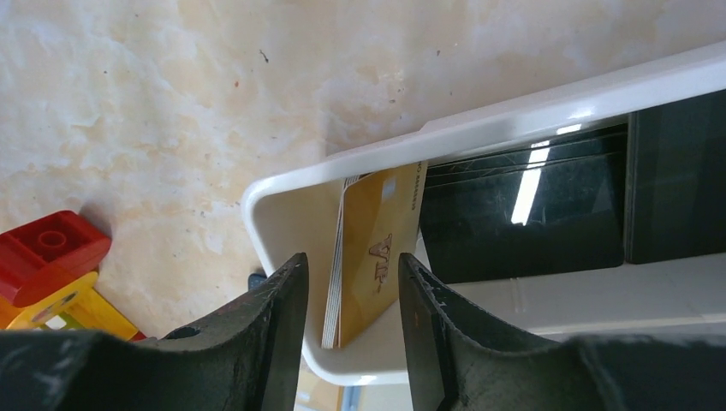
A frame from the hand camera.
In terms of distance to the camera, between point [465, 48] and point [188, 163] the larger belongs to point [188, 163].
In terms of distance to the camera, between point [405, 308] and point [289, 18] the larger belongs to point [289, 18].
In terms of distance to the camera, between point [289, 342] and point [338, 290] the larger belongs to point [338, 290].
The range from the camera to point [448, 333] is 3 inches.
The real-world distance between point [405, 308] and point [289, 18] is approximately 5 inches.
